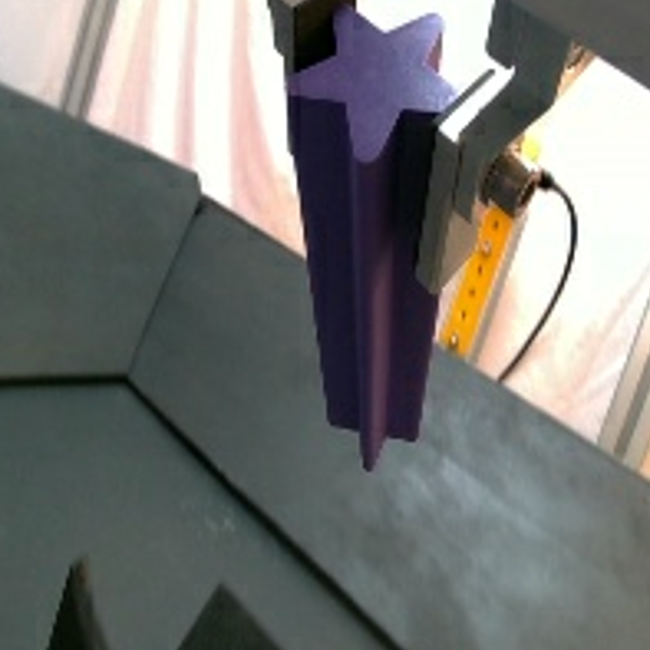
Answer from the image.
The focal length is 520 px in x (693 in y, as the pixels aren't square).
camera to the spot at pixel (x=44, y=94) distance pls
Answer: About 95.8 centimetres.
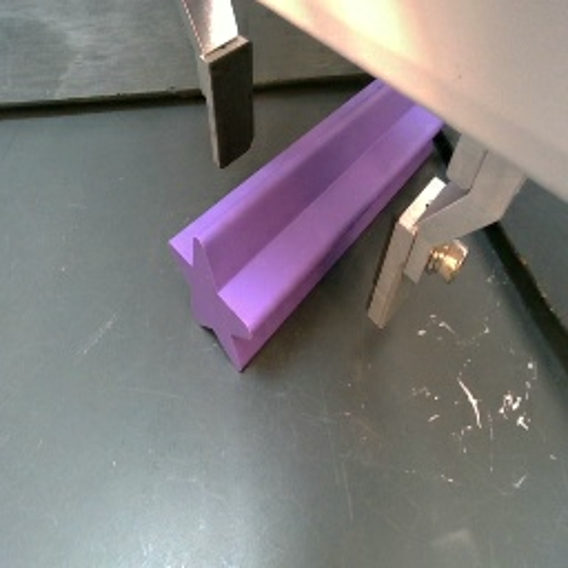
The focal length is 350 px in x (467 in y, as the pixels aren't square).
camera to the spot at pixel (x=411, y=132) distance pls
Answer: About 15.9 centimetres.
